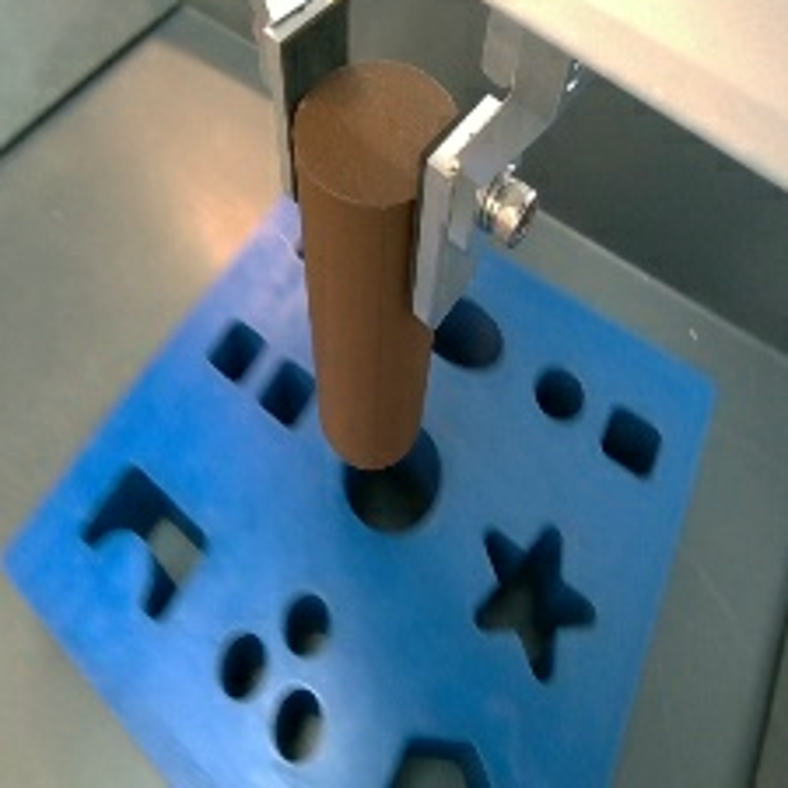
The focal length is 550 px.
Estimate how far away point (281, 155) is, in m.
0.144
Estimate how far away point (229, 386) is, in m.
0.258
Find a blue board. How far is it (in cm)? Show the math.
Position in the image: (253, 607)
Opposite edges: (86, 452), (657, 607)
Size in pixels = sqrt((657 - 86)^2 + (607 - 452)^2) = 592 px
True size ≈ 24.2 cm
Depth = focal length * true size / size in pixels = 550 * 24.2 / 592 = 22.5 cm
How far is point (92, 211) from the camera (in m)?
0.386
